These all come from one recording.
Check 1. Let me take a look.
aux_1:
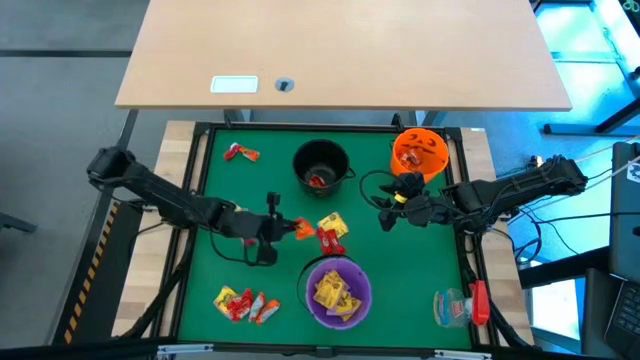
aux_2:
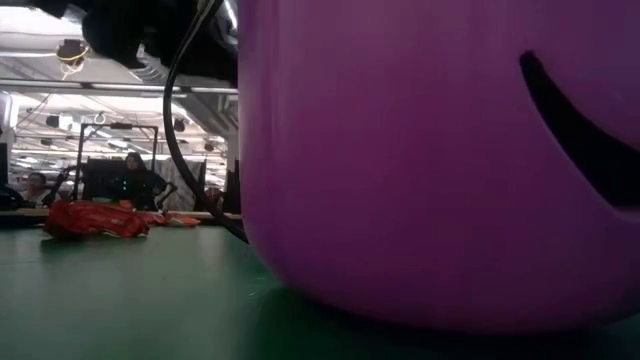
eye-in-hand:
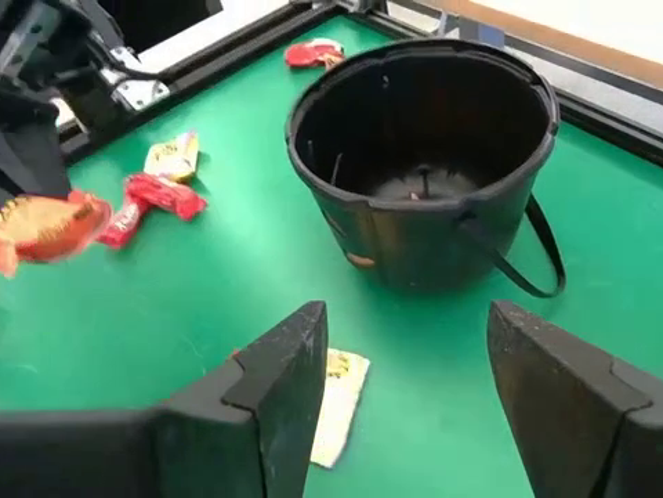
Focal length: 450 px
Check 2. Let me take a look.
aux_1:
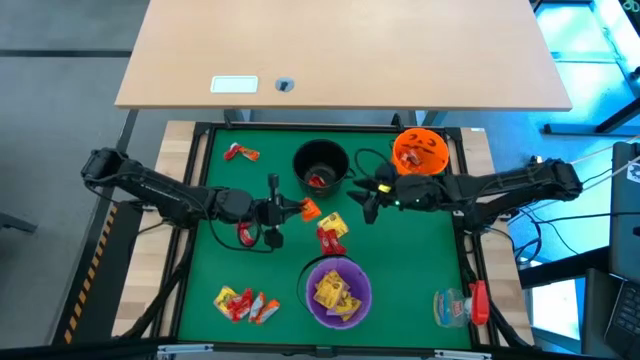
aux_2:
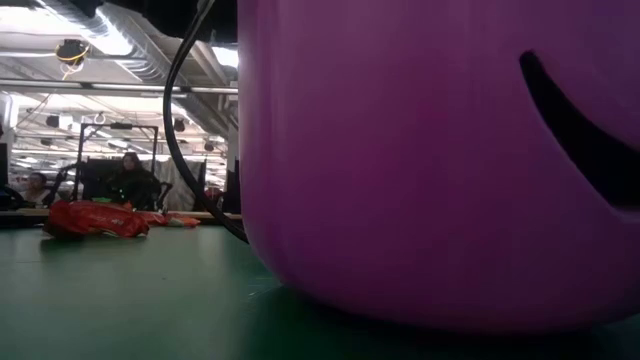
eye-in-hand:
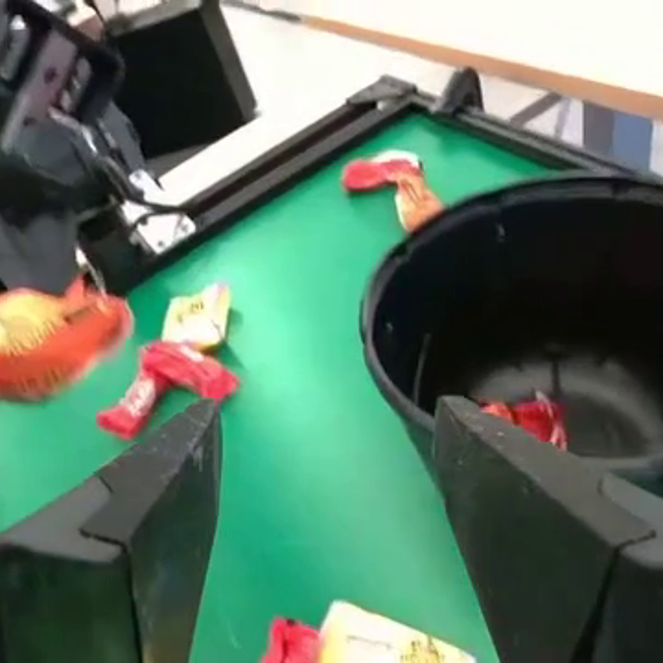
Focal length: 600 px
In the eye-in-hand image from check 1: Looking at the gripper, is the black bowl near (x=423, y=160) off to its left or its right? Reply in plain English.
To line up with the black bowl near (x=423, y=160), the gripper must shift right.
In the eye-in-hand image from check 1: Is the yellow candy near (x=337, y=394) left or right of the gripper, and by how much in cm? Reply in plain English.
The lateral move that lines the hand up with the yellow candy near (x=337, y=394) is 3 centimeters left.
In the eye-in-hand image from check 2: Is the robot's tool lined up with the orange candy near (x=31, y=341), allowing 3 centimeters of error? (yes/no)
no
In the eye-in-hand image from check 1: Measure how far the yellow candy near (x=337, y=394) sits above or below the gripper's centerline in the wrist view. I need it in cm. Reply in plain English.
In the gripper frame, the vertical correction needed to align with the yellow candy near (x=337, y=394) is 16 centimeters down.
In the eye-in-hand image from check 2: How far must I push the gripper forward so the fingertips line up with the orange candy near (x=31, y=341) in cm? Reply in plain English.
The forward distance from the fingertips along the gripper's axis to the orange candy near (x=31, y=341) is 6 centimeters.
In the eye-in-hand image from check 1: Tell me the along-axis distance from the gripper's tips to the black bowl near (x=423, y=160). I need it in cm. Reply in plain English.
The axial distance from the jaws to the black bowl near (x=423, y=160) is 32 centimeters.
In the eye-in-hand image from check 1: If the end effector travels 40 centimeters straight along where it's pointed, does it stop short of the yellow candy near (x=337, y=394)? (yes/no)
no
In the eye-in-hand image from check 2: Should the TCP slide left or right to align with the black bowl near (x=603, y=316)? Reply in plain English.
For alignment with the black bowl near (x=603, y=316), the direction of travel is right.
